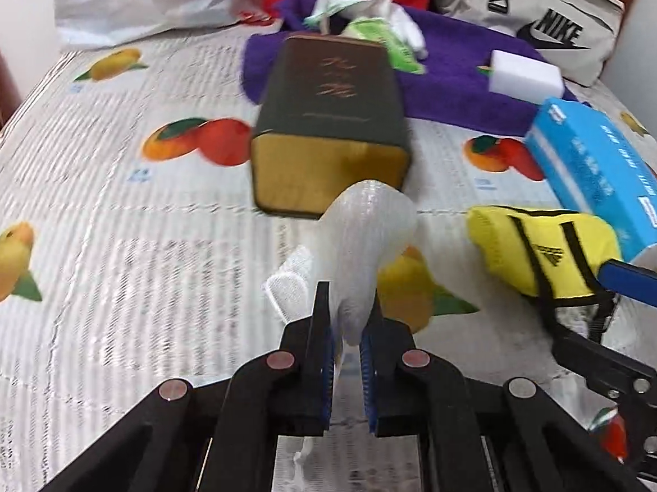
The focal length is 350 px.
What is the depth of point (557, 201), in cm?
24.9
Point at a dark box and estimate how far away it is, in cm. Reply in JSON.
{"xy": [333, 118], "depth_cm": 16.4}
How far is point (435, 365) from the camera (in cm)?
7.6
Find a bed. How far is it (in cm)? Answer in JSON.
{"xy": [86, 253], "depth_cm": 15.9}
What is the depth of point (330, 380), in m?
0.077
